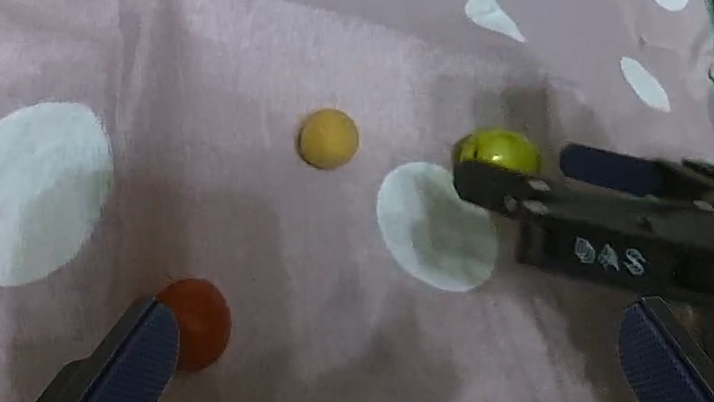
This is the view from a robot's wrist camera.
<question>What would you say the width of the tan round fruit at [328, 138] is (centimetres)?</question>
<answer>~2.8 cm</answer>
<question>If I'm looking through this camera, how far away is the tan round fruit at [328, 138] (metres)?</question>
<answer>~0.242 m</answer>
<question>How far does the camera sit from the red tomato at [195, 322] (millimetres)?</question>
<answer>~158 mm</answer>
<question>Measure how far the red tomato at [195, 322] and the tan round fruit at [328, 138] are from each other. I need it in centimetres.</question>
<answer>~10.7 cm</answer>
